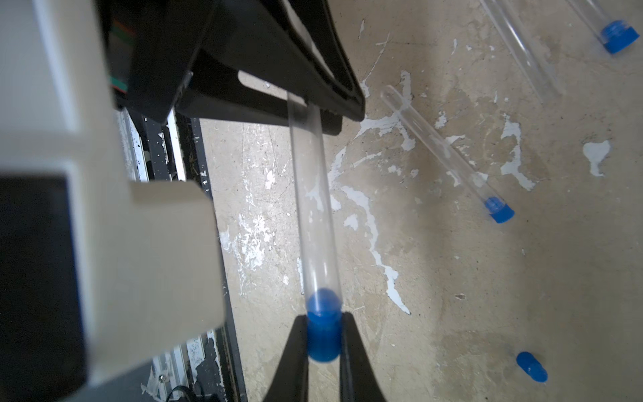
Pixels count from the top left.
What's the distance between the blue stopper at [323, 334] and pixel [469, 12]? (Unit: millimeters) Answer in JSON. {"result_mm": 278}
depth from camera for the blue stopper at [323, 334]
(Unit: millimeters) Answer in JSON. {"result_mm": 83}
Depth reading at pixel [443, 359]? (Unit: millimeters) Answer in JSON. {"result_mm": 235}
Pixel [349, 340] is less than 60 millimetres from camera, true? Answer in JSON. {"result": false}
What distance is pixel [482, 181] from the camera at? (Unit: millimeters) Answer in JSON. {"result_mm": 217}
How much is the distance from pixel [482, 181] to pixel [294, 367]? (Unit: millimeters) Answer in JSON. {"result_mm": 231}
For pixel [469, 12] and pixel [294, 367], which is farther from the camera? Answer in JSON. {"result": "pixel [469, 12]"}
